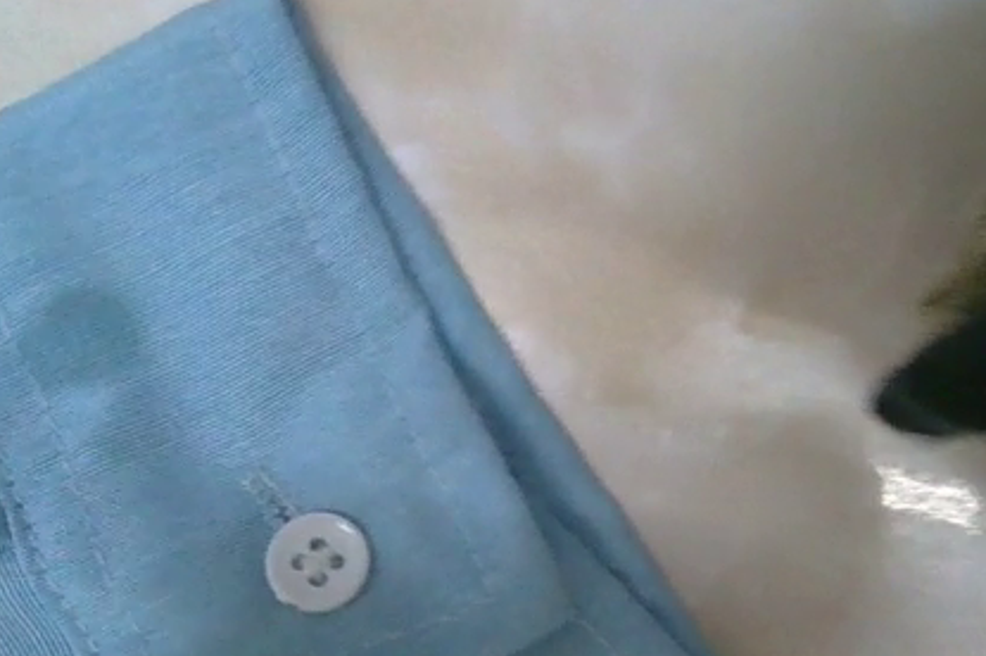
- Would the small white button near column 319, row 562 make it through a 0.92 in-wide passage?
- Yes.
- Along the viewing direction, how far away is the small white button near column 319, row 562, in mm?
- 117 mm.
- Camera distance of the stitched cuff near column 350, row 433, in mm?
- It's about 114 mm away.
